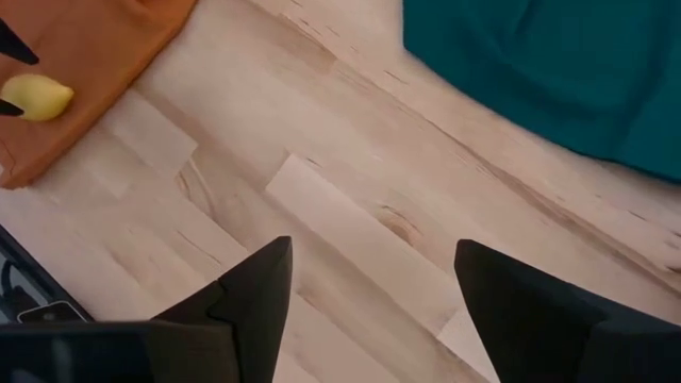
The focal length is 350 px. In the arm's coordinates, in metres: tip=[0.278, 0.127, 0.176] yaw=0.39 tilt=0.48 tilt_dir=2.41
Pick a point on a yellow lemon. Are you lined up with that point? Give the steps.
Yellow lemon: at (32, 90)
Going straight down, the gripper lands at: (400, 232)
Offset right in the picture ≈ -0.332 m
Offset up in the picture ≈ 0.130 m
Picture right, in the arm's axes = (cos(yaw), sin(yaw)) = (cos(0.39), sin(0.39)) = (0.925, 0.380)
Picture up, in the arm's axes = (-sin(yaw), cos(yaw)) = (-0.380, 0.925)
Move = offset right × picture right + offset up × picture up = -0.332 × (0.925, 0.380) + 0.130 × (-0.380, 0.925) = (-0.357, -0.006) m
New position = tip + move = (0.278, 0.127) + (-0.357, -0.006) = (-0.079, 0.121) m
Length of the move = √((-0.357)² + (-0.006)²) = 0.357 m
Lined up (within 0.02 m)? 0.357 ≥ 0.02, so no
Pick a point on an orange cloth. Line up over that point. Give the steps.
Orange cloth: at (96, 38)
Going straight down, the gripper lands at: (400, 232)
Offset right in the picture ≈ -0.299 m
Offset up in the picture ≈ 0.193 m
Picture right, in the arm's axes = (cos(yaw), sin(yaw)) = (cos(0.39), sin(0.39)) = (0.925, 0.380)
Picture up, in the arm's axes = (-sin(yaw), cos(yaw)) = (-0.380, 0.925)
Move = offset right × picture right + offset up × picture up = -0.299 × (0.925, 0.380) + 0.193 × (-0.380, 0.925) = (-0.350, 0.065) m
New position = tip + move = (0.278, 0.127) + (-0.350, 0.065) = (-0.072, 0.192) m
Length of the move = √((-0.350)² + 0.065²) = 0.356 m
Lined up to begin with (within 0.02 m)? 0.356 ≥ 0.02, so no
